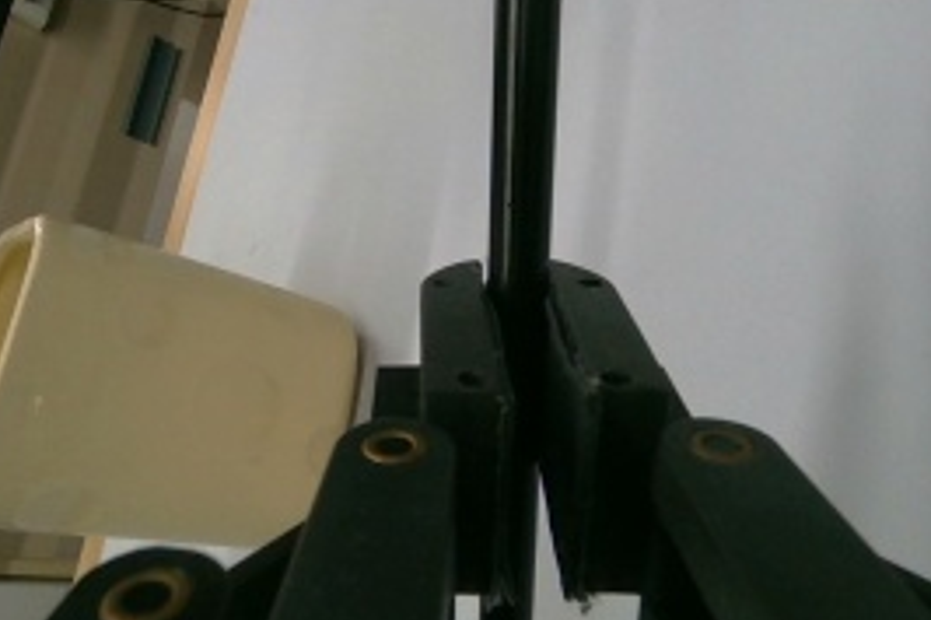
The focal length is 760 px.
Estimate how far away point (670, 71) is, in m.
0.194
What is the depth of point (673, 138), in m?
0.188
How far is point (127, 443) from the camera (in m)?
0.201
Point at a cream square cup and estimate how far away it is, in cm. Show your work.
Position in the image: (145, 390)
Opposite edges: (102, 534), (189, 260)
Size in pixels = sqrt((189 - 102)^2 + (534 - 260)^2) = 287 px
Physical size ≈ 7.8 cm
Depth = focal length * physical size / size in pixels = 760 * 7.8 / 287 = 20.7 cm
